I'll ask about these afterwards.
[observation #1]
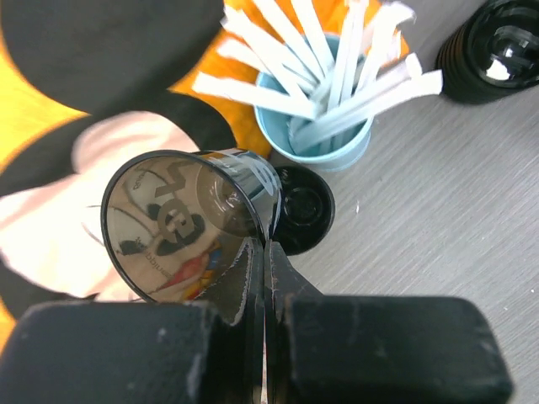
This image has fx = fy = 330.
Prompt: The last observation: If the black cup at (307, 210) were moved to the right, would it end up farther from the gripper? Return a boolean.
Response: true

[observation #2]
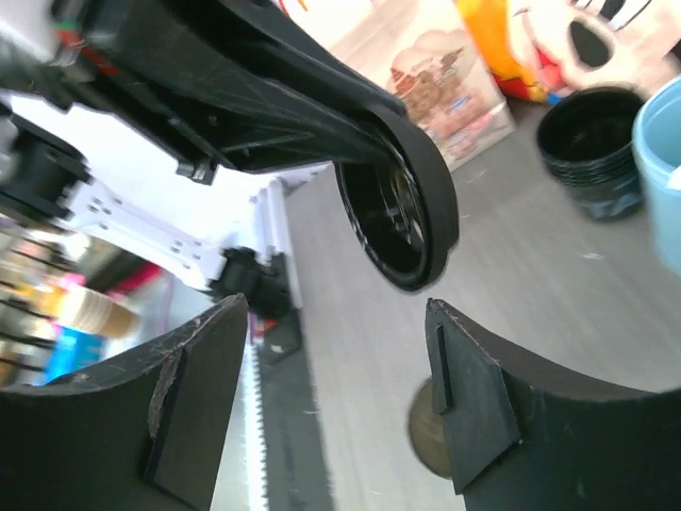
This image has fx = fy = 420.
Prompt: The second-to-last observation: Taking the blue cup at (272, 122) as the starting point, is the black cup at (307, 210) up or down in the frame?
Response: down

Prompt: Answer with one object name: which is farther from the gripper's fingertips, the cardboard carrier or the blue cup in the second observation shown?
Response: the cardboard carrier

